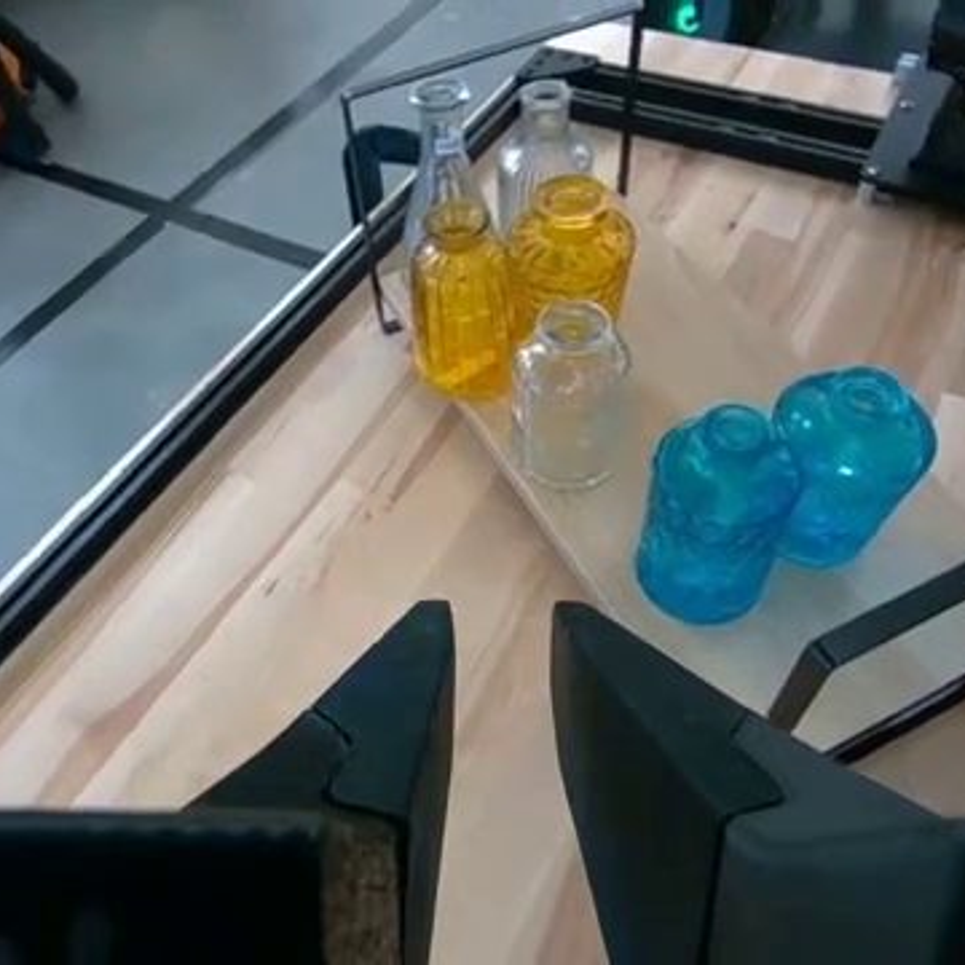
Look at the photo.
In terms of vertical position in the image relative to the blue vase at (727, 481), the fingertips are further down.
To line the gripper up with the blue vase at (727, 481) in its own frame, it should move 11.0cm right and 6.3cm down.
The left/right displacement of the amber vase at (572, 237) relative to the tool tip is 6.5cm right.
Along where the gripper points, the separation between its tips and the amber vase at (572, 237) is 39.5cm.
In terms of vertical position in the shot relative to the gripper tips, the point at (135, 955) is further down.
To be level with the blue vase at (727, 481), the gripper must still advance 23.9cm.
